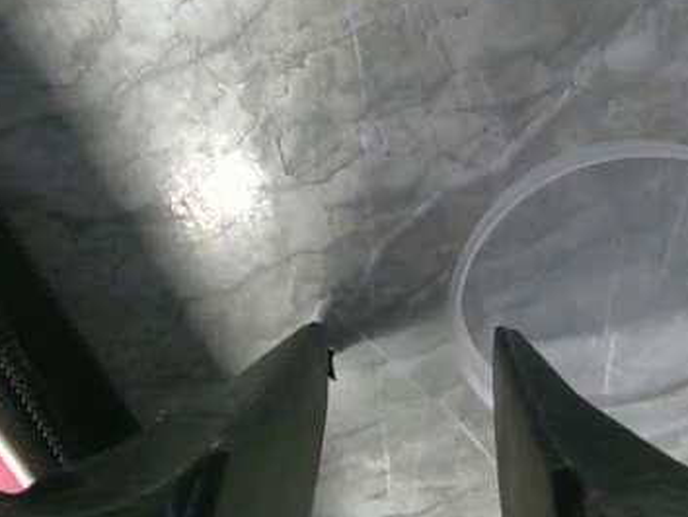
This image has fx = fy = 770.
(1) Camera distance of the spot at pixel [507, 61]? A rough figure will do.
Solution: 125 mm
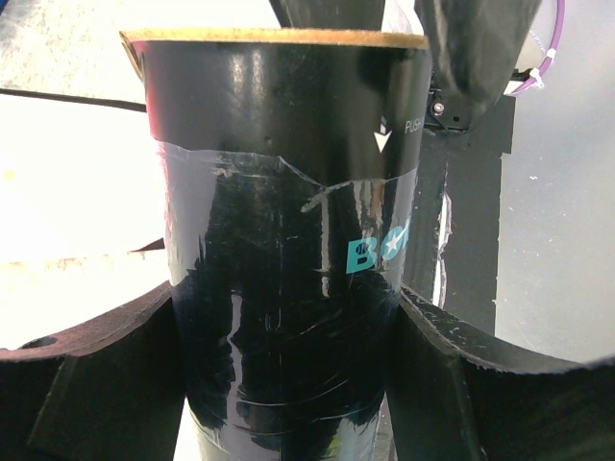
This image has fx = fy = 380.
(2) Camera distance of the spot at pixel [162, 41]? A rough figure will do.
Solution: 65 mm
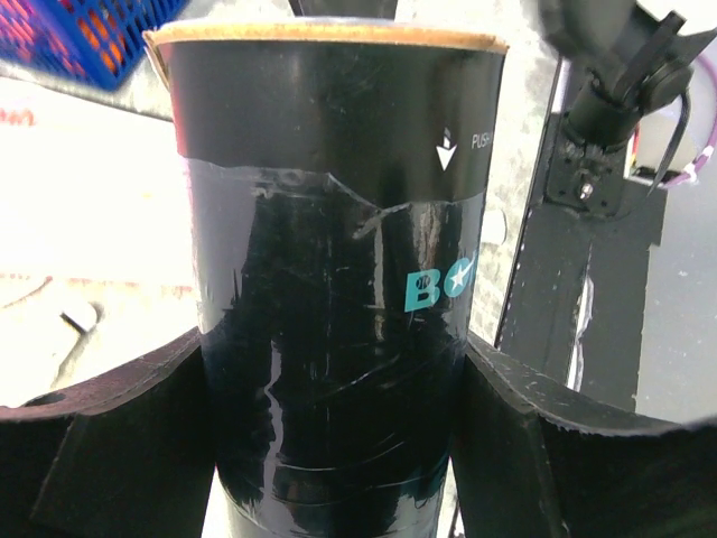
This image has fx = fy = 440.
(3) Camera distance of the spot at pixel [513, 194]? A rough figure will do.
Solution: 440 mm
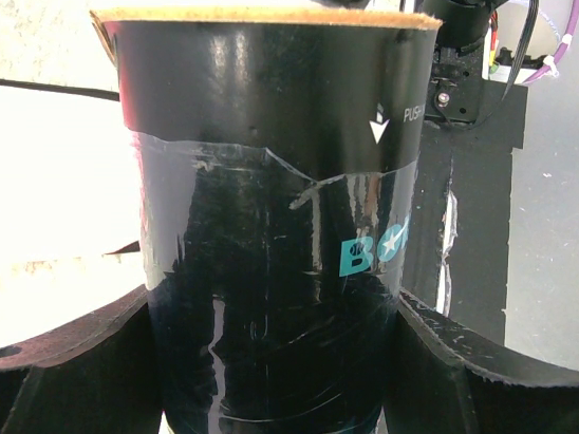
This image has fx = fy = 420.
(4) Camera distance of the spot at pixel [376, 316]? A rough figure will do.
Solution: 92 mm
